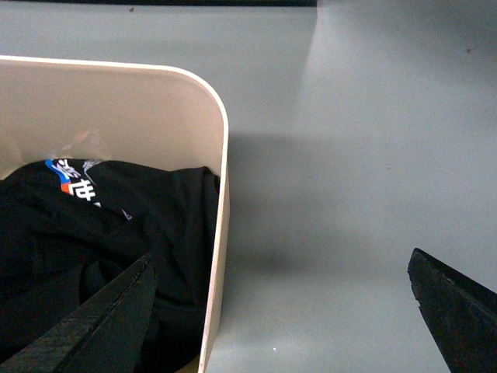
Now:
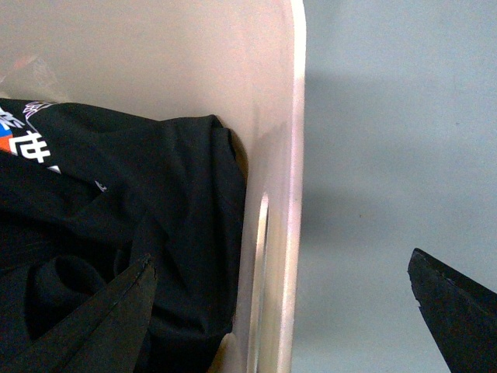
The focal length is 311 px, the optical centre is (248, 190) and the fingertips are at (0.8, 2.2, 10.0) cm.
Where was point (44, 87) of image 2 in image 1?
[96, 150]
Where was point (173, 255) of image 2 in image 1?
[176, 258]
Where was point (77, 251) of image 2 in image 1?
[110, 259]
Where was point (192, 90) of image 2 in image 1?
[189, 150]
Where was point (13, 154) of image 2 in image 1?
[71, 194]
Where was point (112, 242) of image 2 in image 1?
[134, 254]
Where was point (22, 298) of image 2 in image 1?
[77, 284]
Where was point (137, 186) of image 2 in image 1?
[154, 213]
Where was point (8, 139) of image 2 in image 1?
[68, 185]
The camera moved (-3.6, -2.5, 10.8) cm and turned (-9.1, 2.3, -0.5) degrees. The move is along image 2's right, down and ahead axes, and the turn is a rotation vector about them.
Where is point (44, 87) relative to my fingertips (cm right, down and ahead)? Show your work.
Same point in image 1: (96, 150)
Lens distortion: small
Without the rotation = (96, 150) rotated by (9.1, -2.3, 0.5) degrees = (75, 95)
Disparity in x = 75 - 44 = 31 px
Pixels from centre = 75 - 248 = -173 px
Depth = (focal length × move right - pixels from centre × move ahead) / disparity = (311 × (-3.6) - (-173) × 10.8) / 31 = (-1119.6 - (-1868.4)) / 31 = 748.8 / 31 = 24.2 cm
Right of the camera ≈ -16.1 cm
Down from the camera ≈ -8.1 cm
Offset = (right, down, depth) - fingertips = (-16.1, -8.1, 24.2) - (0.8, 2.2, 10.0) = (-16.9, -10.3, 14.2) cm
Is that point where the fingertips would close? no
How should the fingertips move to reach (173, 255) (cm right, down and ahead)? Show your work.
Same point in image 1: (176, 258)
Lens distortion: small
Without the rotation = (176, 258) rotated by (9.1, -2.3, 0.5) degrees = (164, 207)
Disparity in y = 207 - 255 = -48 px
Pixels from centre = 207 - 190 = 17 px
Depth = (focal length × move down - pixels from centre × move ahead) / disparity = (311 × (-2.5) - 17 × 10.8) / (-48) = (-777.5 - 183.6) / (-48) = -961.1 / (-48) = 20.0 cm
Right of the camera = (x - centre x) × depth / focal length = (173 - 248) × 20.0 / 311 = -4.8 cm
Down from the camera = (y - centre y) × depth / focal length = (255 - 190) × 20.0 / 311 = 4.2 cm
Offset = (right, down, depth) - fingertips = (-4.8, 4.2, 20.0) - (0.8, 2.2, 10.0) = (-5.6, 2.0, 10.0) cm
Is that point where the fingertips would close? no
